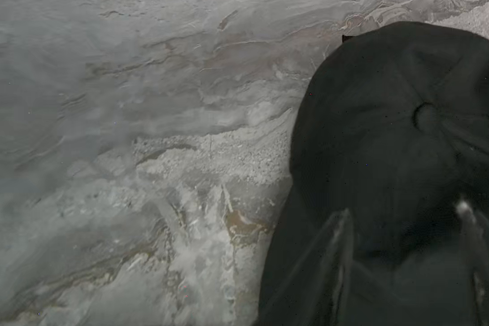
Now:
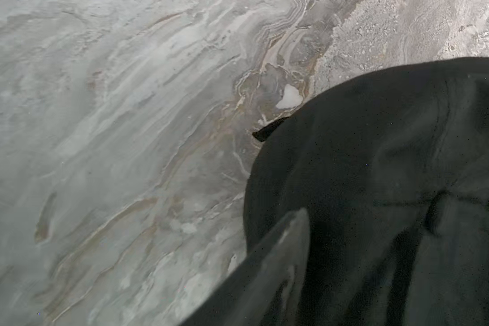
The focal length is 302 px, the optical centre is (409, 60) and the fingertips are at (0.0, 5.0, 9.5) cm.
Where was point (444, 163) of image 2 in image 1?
[442, 96]
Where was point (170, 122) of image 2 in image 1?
[303, 13]
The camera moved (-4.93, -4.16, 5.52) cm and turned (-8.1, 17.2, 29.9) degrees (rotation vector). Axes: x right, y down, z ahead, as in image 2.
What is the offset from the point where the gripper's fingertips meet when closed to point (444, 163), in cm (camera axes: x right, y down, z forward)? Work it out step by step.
Same point in image 1: (442, 96)
Lens distortion: small
Without the rotation = (442, 96) rotated by (8.1, -17.2, -29.9) degrees = (357, 57)
Parallax in y = 57 - 163 = -106 px
Pixels from centre = 57 - 60 = -3 px
Depth = (focal length * move down - pixels from centre * move ahead) / parallax = (302 * (-4.16) - (-3) * 5.52) / (-106) = (-1256.32 - (-16.56)) / (-106) = -1239.76 / (-106) = 11.7 cm
Right of the camera: about 1.4 cm
Down from the camera: about 3.8 cm
From the fingertips = (right, down, depth) - fingertips = (1.4, 3.8, 11.7) - (0.0, 5.0, 9.5) = (1.4, -1.2, 2.2) cm
Between the fingers? no
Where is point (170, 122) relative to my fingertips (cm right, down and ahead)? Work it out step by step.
Same point in image 1: (303, 13)
Lens distortion: small, but non-square pixels can throw off triangulation
Depth by eye: about 21.2 cm
Right of the camera: about -16.8 cm
Down from the camera: about 4.1 cm
From the fingertips = (right, down, depth) - fingertips = (-16.8, 4.1, 21.2) - (0.0, 5.0, 9.5) = (-16.8, -0.9, 11.7) cm
Between the fingers? no
